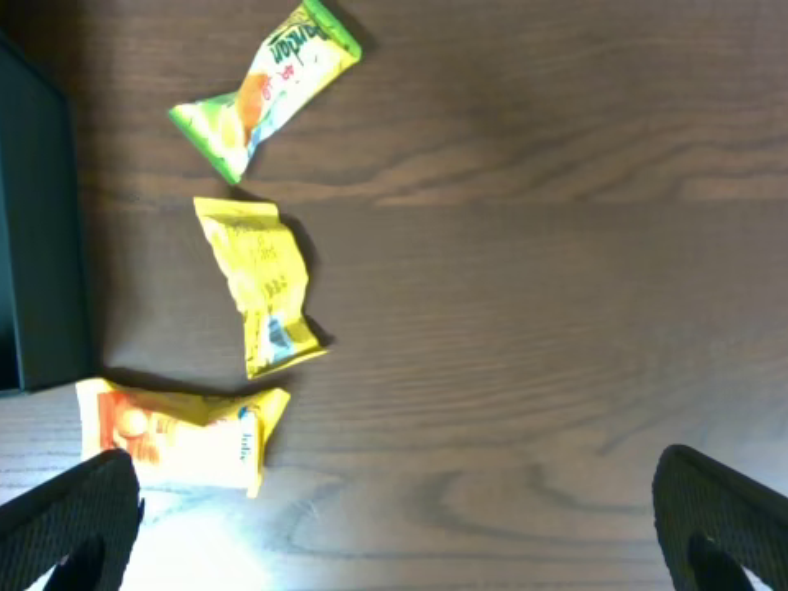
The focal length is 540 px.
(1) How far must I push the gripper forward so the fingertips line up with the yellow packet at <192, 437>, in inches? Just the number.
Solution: 6.5
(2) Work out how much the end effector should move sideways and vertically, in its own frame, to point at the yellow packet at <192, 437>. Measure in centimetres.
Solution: 11.1 to the left, then 12.8 down
